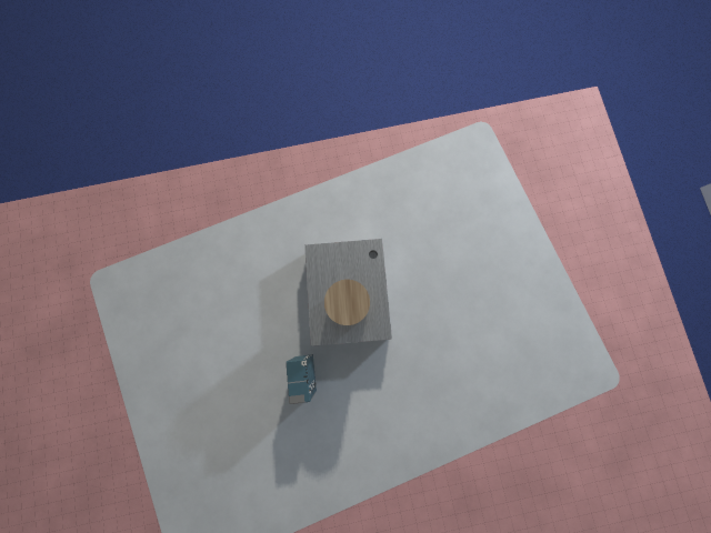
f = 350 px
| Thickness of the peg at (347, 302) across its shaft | 48 millimeters |
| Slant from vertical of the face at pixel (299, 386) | 90° |
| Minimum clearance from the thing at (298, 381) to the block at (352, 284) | 13 millimeters |
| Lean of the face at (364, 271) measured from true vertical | 90° |
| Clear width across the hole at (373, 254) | 11 millimeters |
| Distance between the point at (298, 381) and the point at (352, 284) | 130 millimeters |
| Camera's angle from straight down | 9° |
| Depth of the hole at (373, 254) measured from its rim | 11 millimeters |
